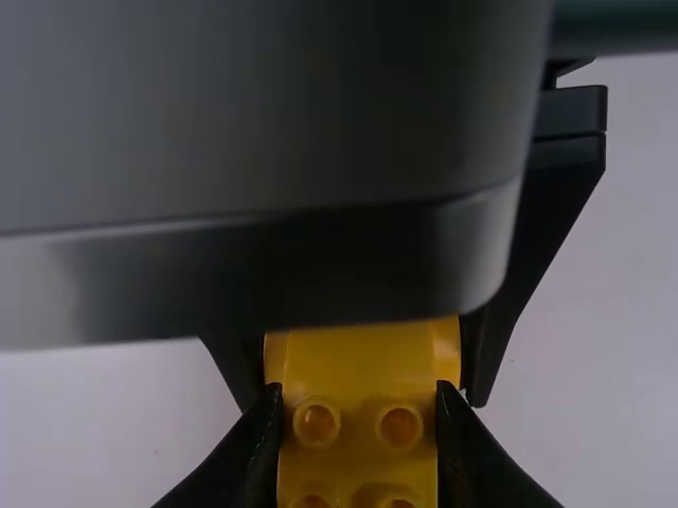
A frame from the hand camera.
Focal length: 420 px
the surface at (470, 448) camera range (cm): 6.4
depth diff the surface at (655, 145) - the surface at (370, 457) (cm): 7.7
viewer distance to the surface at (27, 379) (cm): 14.5
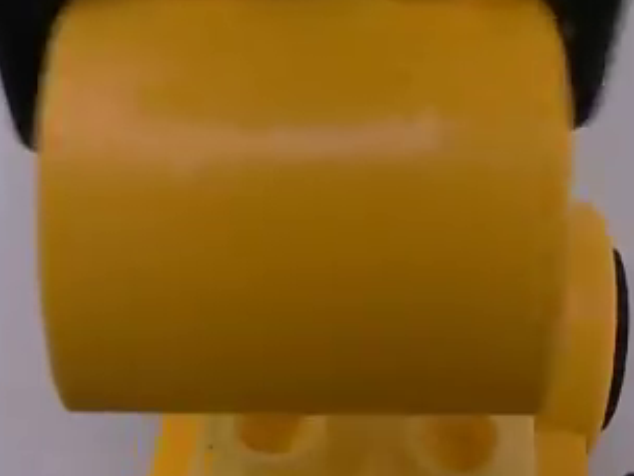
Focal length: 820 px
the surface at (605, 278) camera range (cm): 9.0
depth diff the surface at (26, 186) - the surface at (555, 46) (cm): 9.9
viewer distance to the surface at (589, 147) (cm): 15.3
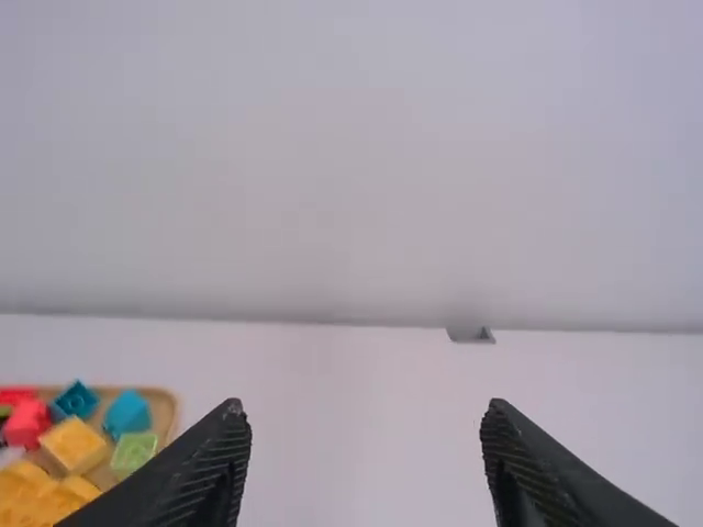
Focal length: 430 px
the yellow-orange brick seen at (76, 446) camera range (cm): 37.0
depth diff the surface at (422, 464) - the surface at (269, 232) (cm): -11.8
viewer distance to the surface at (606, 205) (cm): 57.0
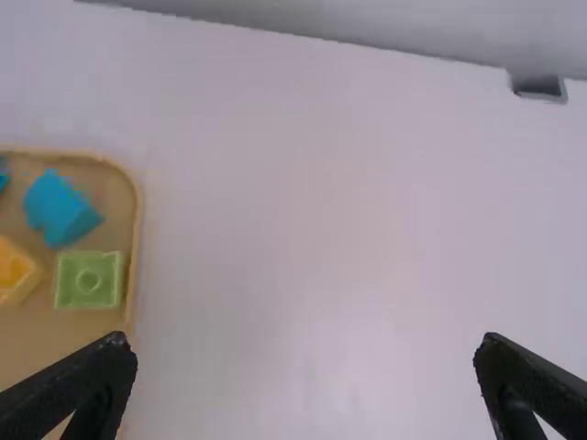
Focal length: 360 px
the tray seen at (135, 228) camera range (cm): 23.7
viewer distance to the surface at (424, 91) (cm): 32.6
